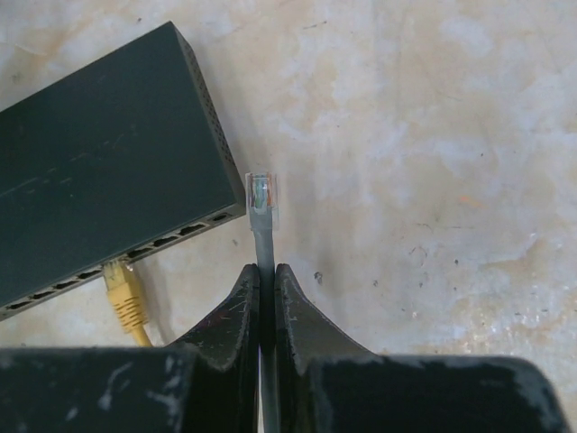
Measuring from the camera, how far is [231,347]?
0.241 ft

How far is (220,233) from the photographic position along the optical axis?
19.4 cm

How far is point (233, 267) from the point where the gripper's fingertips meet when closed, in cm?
4.6

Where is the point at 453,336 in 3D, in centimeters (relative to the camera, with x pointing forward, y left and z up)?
(16.5, -7.0, -5.1)

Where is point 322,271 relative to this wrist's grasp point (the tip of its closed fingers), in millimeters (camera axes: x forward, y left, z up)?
(32, -22, -4)

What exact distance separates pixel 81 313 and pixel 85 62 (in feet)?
0.480

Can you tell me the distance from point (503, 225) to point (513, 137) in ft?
0.131

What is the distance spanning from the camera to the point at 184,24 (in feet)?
0.718

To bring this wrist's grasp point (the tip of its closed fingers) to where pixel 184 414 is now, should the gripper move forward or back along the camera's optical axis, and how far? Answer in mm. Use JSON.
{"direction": "back", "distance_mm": 117}

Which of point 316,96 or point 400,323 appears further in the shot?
point 316,96

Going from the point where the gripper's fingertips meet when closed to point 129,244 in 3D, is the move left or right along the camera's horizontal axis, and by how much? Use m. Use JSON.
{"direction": "left", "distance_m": 0.066}

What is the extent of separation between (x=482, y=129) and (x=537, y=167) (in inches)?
1.10

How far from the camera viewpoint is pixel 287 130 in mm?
196

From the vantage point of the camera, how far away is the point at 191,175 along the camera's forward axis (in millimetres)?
175

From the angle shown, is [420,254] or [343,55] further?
[343,55]

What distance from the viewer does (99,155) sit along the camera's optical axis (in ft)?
0.612

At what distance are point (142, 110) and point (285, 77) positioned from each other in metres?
0.073

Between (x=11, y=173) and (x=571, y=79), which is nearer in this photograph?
(x=571, y=79)

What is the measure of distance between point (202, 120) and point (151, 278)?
0.084 m

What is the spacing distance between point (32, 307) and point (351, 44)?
0.220m

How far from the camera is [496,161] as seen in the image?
173 mm

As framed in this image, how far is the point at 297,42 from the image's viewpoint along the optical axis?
0.665 ft

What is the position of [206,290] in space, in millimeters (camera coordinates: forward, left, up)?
(191, 41, -37)

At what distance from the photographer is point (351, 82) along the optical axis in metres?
0.193

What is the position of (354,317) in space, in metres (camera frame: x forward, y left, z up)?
(0.175, -0.030, -0.045)
